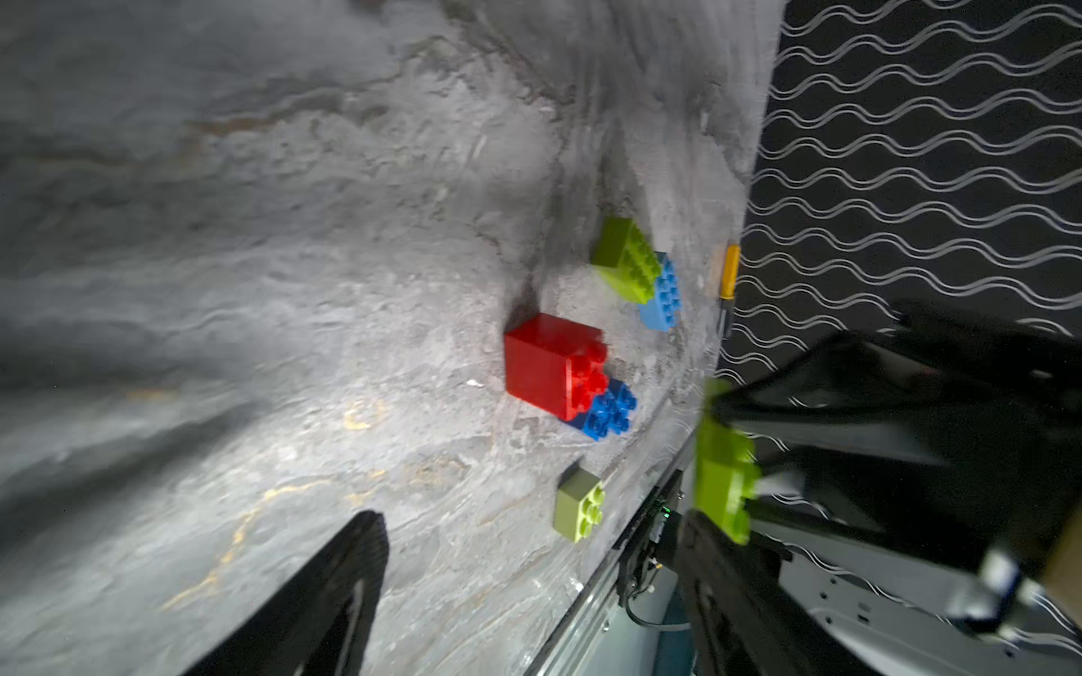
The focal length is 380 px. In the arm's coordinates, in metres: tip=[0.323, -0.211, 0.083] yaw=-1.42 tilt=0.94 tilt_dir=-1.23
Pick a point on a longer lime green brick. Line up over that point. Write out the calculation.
Longer lime green brick: pixel (625, 261)
Spot straight below the gripper: (373, 430)
Error right in the picture: about 0.159 m
Error up in the picture: about 0.036 m
Picture right, in the arm's axes = (cos(yaw), sin(yaw)) = (cos(-1.42), sin(-1.42)) = (0.150, -0.989)
Picture up, in the arm's axes = (-sin(yaw), cos(yaw)) = (0.989, 0.150)
Move = error right * picture right + error up * picture up = 0.159 * (0.150, -0.989) + 0.036 * (0.989, 0.150) = (0.059, -0.152) m
Goal = tip + move = (0.323, -0.211) + (0.059, -0.152) = (0.382, -0.363) m
Distance to move = sqrt(0.059^2 + (-0.152)^2) = 0.163 m
Lined up to begin with (within 0.02 m)? 0.163 >= 0.02, so no
